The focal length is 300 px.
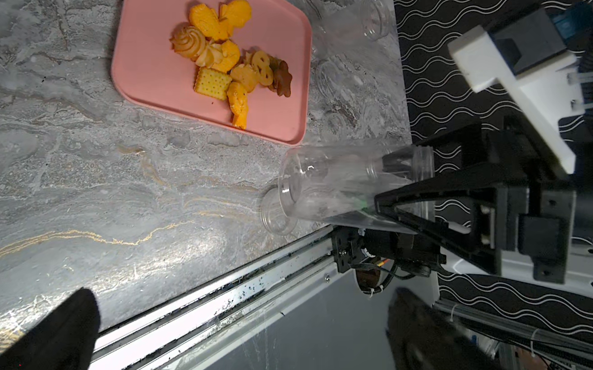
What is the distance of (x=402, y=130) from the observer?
0.765 m

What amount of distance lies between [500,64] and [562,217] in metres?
0.096

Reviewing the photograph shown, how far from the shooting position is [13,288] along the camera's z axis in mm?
242

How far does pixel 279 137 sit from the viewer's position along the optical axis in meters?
0.467

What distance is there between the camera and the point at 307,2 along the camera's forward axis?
516mm

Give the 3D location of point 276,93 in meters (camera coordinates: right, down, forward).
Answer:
(-0.033, -0.135, 0.459)

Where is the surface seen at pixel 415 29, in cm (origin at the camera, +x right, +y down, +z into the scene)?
(29.6, -37.2, 78.4)

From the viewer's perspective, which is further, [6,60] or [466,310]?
[466,310]

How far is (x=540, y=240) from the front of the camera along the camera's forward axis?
21.6cm

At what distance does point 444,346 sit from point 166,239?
0.319 metres

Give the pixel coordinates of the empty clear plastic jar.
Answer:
[330, 182]

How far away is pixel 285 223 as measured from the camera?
0.484m

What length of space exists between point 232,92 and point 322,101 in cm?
21.5

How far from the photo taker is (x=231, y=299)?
1.360 ft

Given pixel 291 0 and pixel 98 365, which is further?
pixel 291 0

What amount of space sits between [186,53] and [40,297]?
277 mm

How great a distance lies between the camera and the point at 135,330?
0.325 m

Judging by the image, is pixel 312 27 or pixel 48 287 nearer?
pixel 48 287
